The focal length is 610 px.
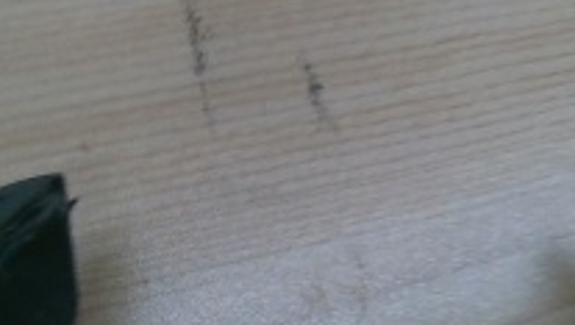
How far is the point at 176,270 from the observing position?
0.111 metres

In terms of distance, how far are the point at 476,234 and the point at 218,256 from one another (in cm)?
4.8

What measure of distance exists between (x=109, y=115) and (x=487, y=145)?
7.5cm

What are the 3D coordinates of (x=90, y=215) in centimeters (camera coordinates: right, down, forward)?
(-3.8, 1.0, 11.6)

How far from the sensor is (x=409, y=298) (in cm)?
10.8

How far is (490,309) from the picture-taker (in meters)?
0.105

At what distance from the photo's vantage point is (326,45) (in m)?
0.128

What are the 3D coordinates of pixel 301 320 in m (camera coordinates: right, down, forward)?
(0.002, 0.028, 0.107)

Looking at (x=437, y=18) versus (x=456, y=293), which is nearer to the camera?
(x=456, y=293)

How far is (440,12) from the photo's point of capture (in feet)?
0.440

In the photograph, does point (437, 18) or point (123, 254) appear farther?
point (437, 18)

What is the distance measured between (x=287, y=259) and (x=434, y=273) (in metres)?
0.027

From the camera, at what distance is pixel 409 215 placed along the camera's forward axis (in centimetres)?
11.4

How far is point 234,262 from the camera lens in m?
0.112

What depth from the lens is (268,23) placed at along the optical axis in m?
0.129

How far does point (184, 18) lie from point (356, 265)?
0.207 feet

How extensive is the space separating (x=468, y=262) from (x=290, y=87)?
4.9 cm

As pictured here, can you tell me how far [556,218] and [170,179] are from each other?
73 millimetres

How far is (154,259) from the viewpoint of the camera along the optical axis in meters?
0.112

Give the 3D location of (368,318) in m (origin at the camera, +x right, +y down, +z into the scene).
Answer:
(0.014, 0.028, 0.107)
